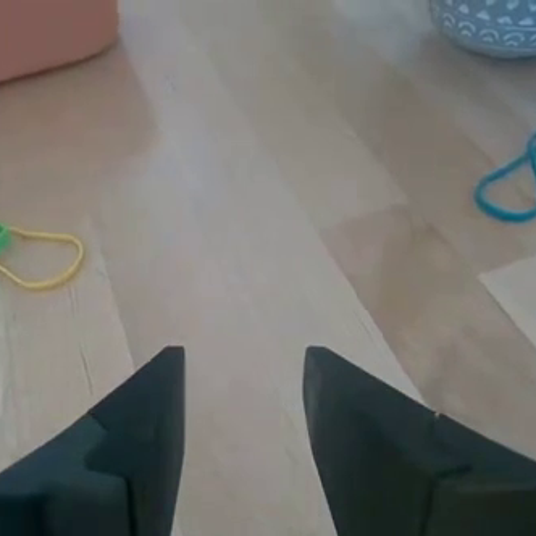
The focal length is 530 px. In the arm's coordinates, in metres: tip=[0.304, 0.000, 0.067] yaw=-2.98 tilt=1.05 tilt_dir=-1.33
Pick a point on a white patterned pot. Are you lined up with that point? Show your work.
White patterned pot: at (509, 29)
Where the gripper would land if it went straight down: (268, 502)
Error right in the picture ≈ 0.141 m
Error up in the picture ≈ 0.218 m
Picture right, in the arm's axes = (cos(yaw), sin(yaw)) = (cos(-2.98), sin(-2.98)) = (-0.987, -0.161)
Picture up, in the arm's axes = (-sin(yaw), cos(yaw)) = (0.161, -0.987)
Move = error right × picture right + error up × picture up = 0.141 × (-0.987, -0.161) + 0.218 × (0.161, -0.987) = (-0.104, -0.238) m
New position = tip + move = (0.304, 0.000) + (-0.104, -0.238) = (0.200, -0.238) m
Distance to move = √((-0.104)² + (-0.238)²) = 0.260 m
Lined up (within 0.02 m)? 0.260 ≥ 0.02, so no
